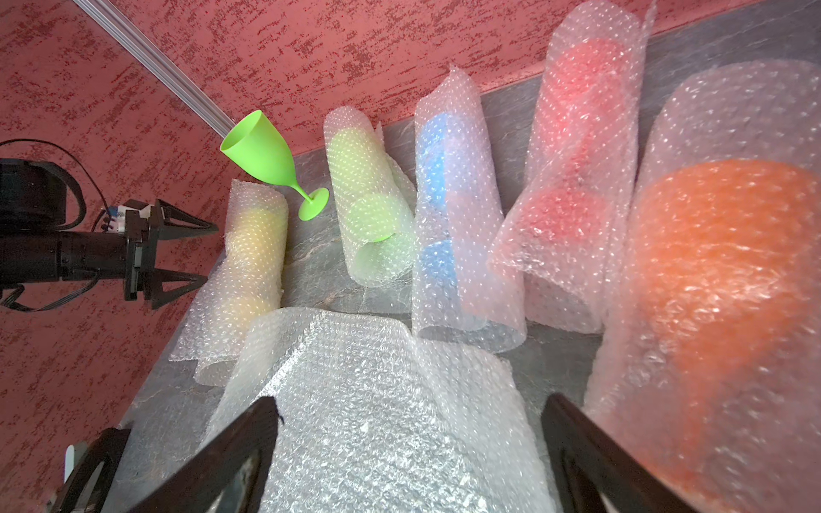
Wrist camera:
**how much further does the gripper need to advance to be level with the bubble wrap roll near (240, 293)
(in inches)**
10.3

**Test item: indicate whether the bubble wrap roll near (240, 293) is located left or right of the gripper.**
left

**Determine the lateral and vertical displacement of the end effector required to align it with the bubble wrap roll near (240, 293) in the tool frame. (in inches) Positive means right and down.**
-8.9, 5.2

